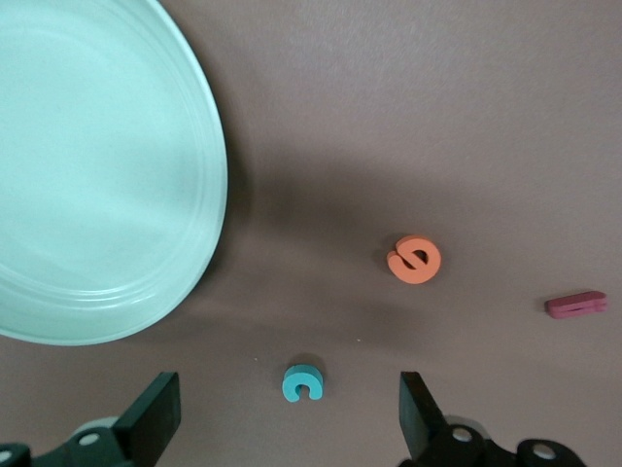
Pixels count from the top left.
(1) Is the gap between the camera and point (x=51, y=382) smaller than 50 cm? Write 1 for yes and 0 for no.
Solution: 1
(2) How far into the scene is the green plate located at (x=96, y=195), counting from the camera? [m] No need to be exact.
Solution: 0.20 m.
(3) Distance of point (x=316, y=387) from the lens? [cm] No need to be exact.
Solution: 23 cm.
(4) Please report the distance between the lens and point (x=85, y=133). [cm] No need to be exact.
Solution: 19 cm.
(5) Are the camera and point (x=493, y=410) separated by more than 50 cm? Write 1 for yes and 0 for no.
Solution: 0
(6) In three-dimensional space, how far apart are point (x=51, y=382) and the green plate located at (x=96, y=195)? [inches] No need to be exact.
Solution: 6 in.
